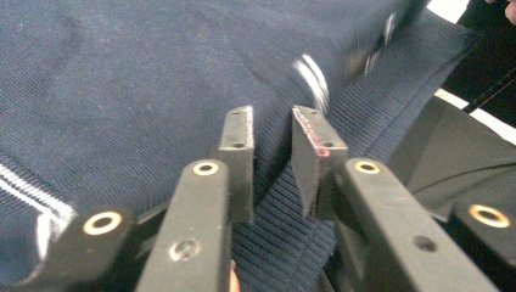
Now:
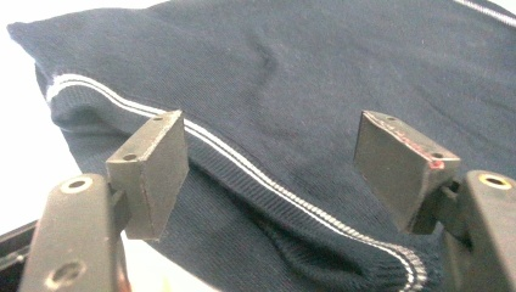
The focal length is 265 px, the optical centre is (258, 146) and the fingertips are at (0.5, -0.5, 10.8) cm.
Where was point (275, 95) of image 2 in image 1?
[73, 77]
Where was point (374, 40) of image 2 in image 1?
[215, 4]
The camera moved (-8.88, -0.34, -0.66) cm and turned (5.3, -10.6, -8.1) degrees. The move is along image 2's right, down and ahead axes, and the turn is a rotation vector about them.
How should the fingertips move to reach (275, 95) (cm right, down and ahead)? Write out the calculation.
In image 1: (73, 77)
Lens distortion: small
Corrected for the turn = (73, 77) rotated by (-5.3, 10.6, 8.1) degrees = (149, 89)
Shift in x = 149 - 275 = -126 px
Pixels from centre = 149 - 258 = -109 px
Depth = (focal length × move right - pixels from centre × move ahead) / shift = (265 × (-8.88) - (-109) × (-0.66)) / (-126) = (-2353.2 - 71.94) / (-126) = -2425.14 / (-126) = 19.2 cm
Right of the camera = (x - centre x) × depth / focal length = (275 - 258) × 19.2 / 265 = 1.2 cm
Down from the camera = (y - centre y) × depth / focal length = (95 - 146) × 19.2 / 265 = -3.7 cm
From the fingertips = (right, down, depth) - fingertips = (1.2, -3.7, 19.2) - (0.5, -0.5, 10.8) = (0.7, -3.2, 8.4) cm
Would the fingertips close on that exact spot? no
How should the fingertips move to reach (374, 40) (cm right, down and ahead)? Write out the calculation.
In image 1: (215, 4)
Lens distortion: small
Corrected for the turn = (215, 4) rotated by (-5.3, 10.6, 8.1) degrees = (283, 34)
Shift in x = 283 - 374 = -91 px
Pixels from centre = 283 - 258 = 25 px
Depth = (focal length × move right - pixels from centre × move ahead) / shift = (265 × (-8.88) - 25 × (-0.66)) / (-91) = (-2353.2 - (-16.5)) / (-91) = -2336.7 / (-91) = 25.7 cm
Right of the camera = (x - centre x) × depth / focal length = (374 - 258) × 25.7 / 265 = 11.2 cm
Down from the camera = (y - centre y) × depth / focal length = (40 - 146) × 25.7 / 265 = -10.3 cm
From the fingertips = (right, down, depth) - fingertips = (11.2, -10.3, 25.7) - (0.5, -0.5, 10.8) = (10.7, -9.8, 14.9) cm
Would the fingertips close on that exact spot? no
